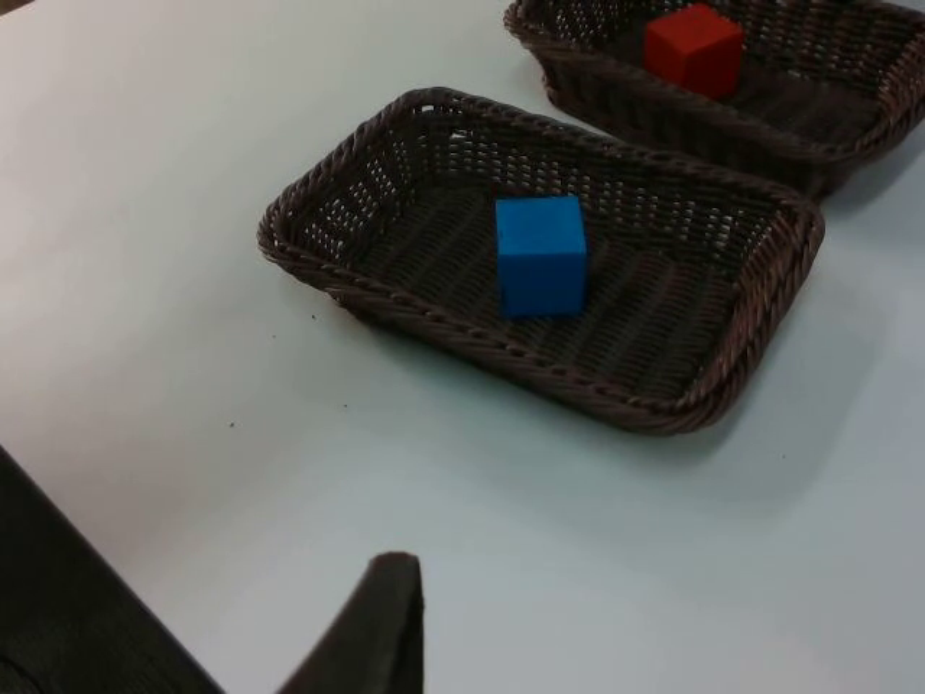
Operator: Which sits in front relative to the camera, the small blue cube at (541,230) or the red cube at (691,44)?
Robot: small blue cube
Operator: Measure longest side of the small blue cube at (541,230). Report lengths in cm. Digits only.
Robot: 6.9
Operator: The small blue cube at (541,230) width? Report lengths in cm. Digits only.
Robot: 4.9
